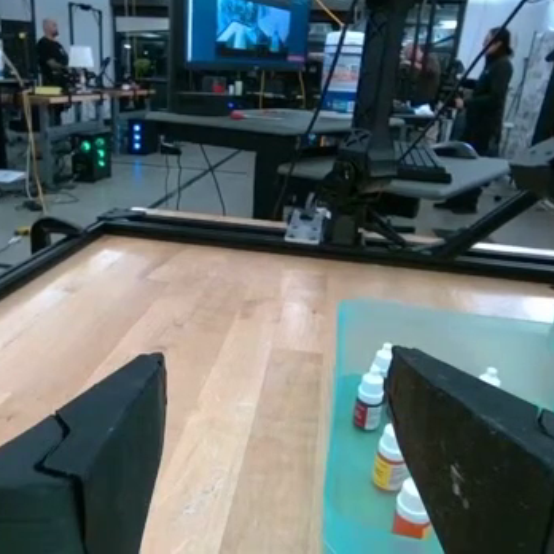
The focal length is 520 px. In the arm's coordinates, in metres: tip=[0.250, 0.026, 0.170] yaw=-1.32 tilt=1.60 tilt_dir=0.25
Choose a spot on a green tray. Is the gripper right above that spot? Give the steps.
Green tray: pixel (551, 371)
Spot straight below the gripper: below the picture
Error right in the picture ≈ 0.266 m
Error up in the picture ≈ 0.276 m
Picture right, in the arm's axes = (cos(yaw), sin(yaw)) = (cos(-1.32), sin(-1.32)) = (0.248, -0.969)
Picture up, in the arm's axes = (-sin(yaw), cos(yaw)) = (0.969, 0.248)
Move = error right × picture right + error up × picture up = 0.266 × (0.248, -0.969) + 0.276 × (0.969, 0.248) = (0.333, -0.189) m
Goal = tip + move = (0.250, 0.026) + (0.333, -0.189) = (0.583, -0.163) m
Length of the move = √(0.333² + (-0.189)²) = 0.383 m
Lined up (within 0.02 m)? 0.383 ≥ 0.02, so no
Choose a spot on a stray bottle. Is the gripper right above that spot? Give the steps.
Stray bottle: pixel (371, 386)
Spot straight below the gripper: below the picture
Error right in the picture ≈ 0.104 m
Error up in the picture ≈ 0.232 m
Picture right, in the arm's axes = (cos(yaw), sin(yaw)) = (cos(-1.32), sin(-1.32)) = (0.248, -0.969)
Picture up, in the arm's axes = (-sin(yaw), cos(yaw)) = (0.969, 0.248)
Move = error right × picture right + error up × picture up = 0.104 × (0.248, -0.969) + 0.232 × (0.969, 0.248) = (0.251, -0.043) m
Goal = tip + move = (0.250, 0.026) + (0.251, -0.043) = (0.501, -0.017) m
Length of the move = √(0.251² + (-0.043)²) = 0.255 m
Lined up (within 0.02 m)? 0.255 ≥ 0.02, so no
